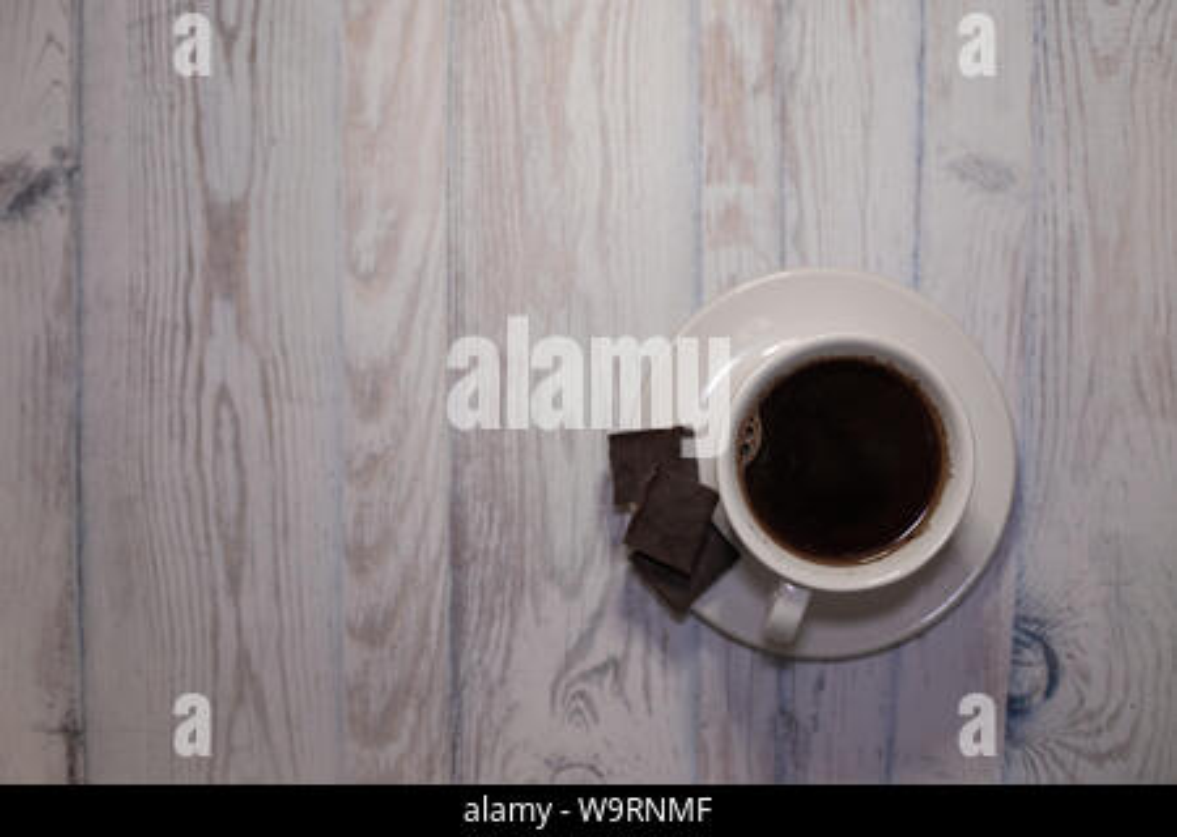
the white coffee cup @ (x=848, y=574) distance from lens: 34 centimeters
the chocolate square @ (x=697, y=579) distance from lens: 37 centimeters
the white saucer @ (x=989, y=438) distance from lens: 37 centimeters
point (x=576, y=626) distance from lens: 39 centimeters
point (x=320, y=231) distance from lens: 39 centimeters
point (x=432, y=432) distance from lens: 39 centimeters
